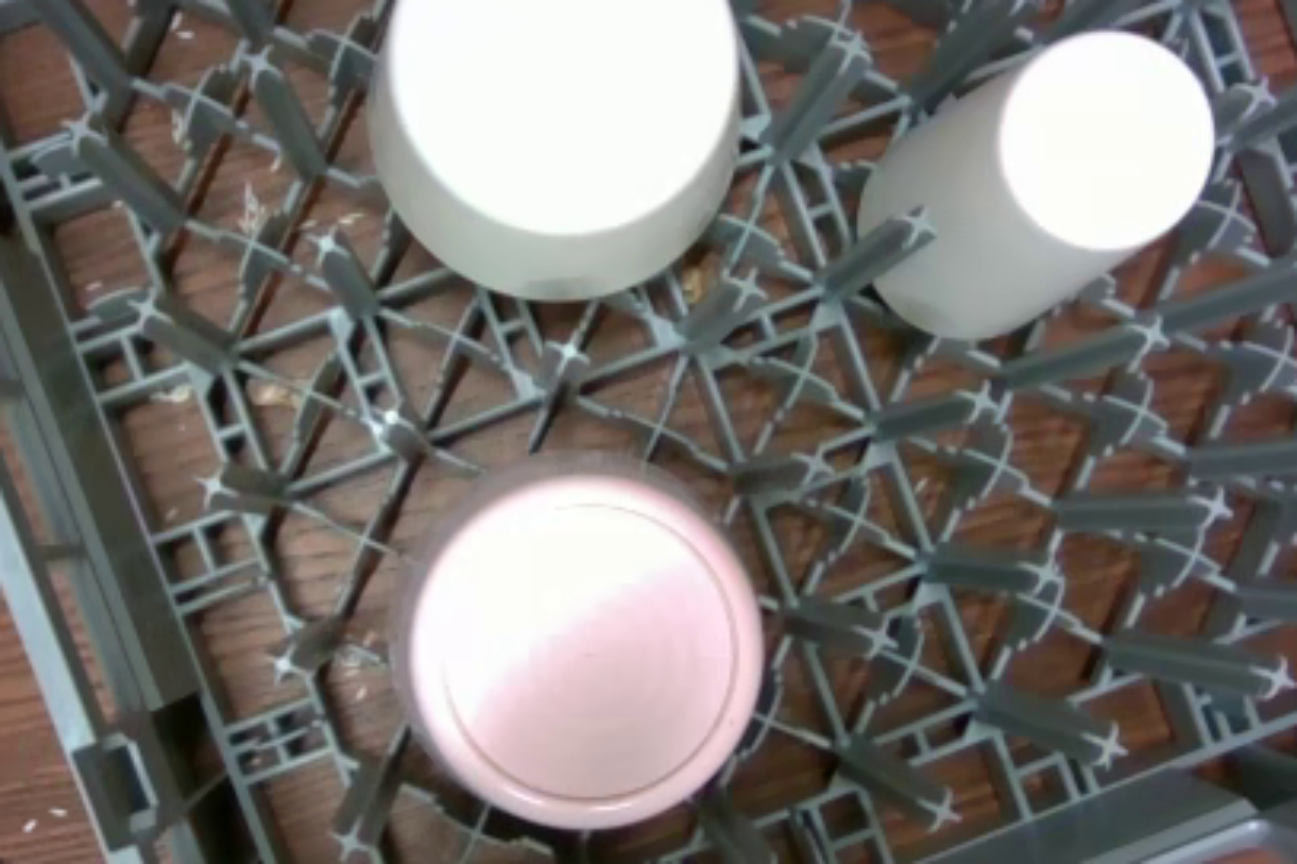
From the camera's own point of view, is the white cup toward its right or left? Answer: right
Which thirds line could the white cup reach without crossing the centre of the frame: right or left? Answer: right
